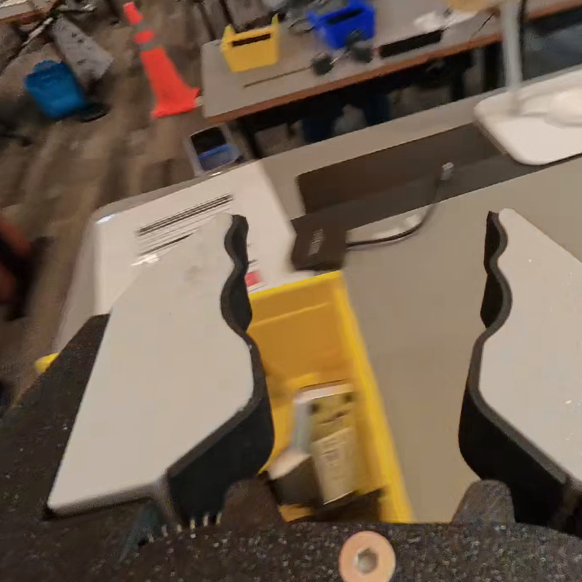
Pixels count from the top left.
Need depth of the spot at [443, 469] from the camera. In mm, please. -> Approximately 326 millimetres
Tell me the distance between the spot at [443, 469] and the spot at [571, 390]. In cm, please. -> Approximately 28.8 centimetres
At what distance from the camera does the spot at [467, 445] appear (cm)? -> Approximately 7.6 centimetres
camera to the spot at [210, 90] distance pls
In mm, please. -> Approximately 1856 millimetres
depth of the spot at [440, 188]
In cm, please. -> Approximately 50.2 centimetres
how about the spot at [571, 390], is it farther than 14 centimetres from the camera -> No
